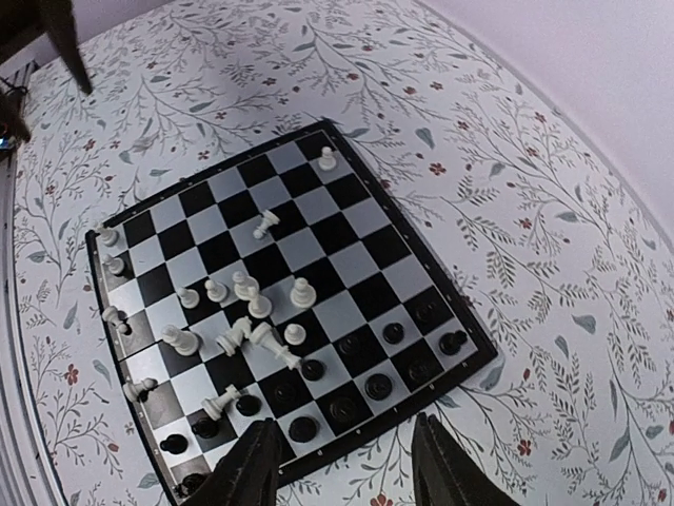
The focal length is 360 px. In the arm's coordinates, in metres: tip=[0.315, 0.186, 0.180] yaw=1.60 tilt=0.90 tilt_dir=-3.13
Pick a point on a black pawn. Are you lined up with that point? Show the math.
Black pawn: pixel (174, 443)
Spot straight below the gripper: (339, 424)
Error right in the image ≈ -0.123 m
Error up in the image ≈ -0.020 m
Image right, in the arm's axes = (cos(yaw), sin(yaw)) = (cos(1.60), sin(1.60)) = (-0.029, 1.000)
Image up, in the arm's axes = (-sin(yaw), cos(yaw)) = (-1.000, -0.029)
Move = error right × image right + error up × image up = -0.123 × (-0.029, 1.000) + (-0.020) × (-1.000, -0.029) = (0.024, -0.122) m
Target = tip + move = (0.315, 0.186) + (0.024, -0.122) = (0.339, 0.064) m
Distance to move = √(0.024² + (-0.122)²) = 0.124 m
Lined up (within 0.02 m)? 0.124 ≥ 0.02, so no
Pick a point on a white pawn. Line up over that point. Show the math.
White pawn: pixel (302, 294)
Spot straight below the gripper: (339, 424)
Error right in the image ≈ -0.026 m
Error up in the image ≈ 0.096 m
Image right, in the arm's axes = (cos(yaw), sin(yaw)) = (cos(1.60), sin(1.60)) = (-0.029, 1.000)
Image up, in the arm's axes = (-sin(yaw), cos(yaw)) = (-1.000, -0.029)
Move = error right × image right + error up × image up = -0.026 × (-0.029, 1.000) + 0.096 × (-1.000, -0.029) = (-0.095, -0.029) m
Target = tip + move = (0.315, 0.186) + (-0.095, -0.029) = (0.220, 0.157) m
Distance to move = √((-0.095)² + (-0.029)²) = 0.099 m
Lined up already (within 0.02 m)? 0.099 ≥ 0.02, so no
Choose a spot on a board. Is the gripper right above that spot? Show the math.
Board: pixel (342, 236)
Spot straight below the gripper: (339, 424)
Error right in the image ≈ 0.005 m
Error up in the image ≈ 0.150 m
Image right, in the arm's axes = (cos(yaw), sin(yaw)) = (cos(1.60), sin(1.60)) = (-0.029, 1.000)
Image up, in the arm's axes = (-sin(yaw), cos(yaw)) = (-1.000, -0.029)
Move = error right × image right + error up × image up = 0.005 × (-0.029, 1.000) + 0.150 × (-1.000, -0.029) = (-0.150, 0.001) m
Target = tip + move = (0.315, 0.186) + (-0.150, 0.001) = (0.165, 0.187) m
Distance to move = √((-0.150)² + 0.001²) = 0.150 m
Lined up (within 0.02 m)? 0.150 ≥ 0.02, so no
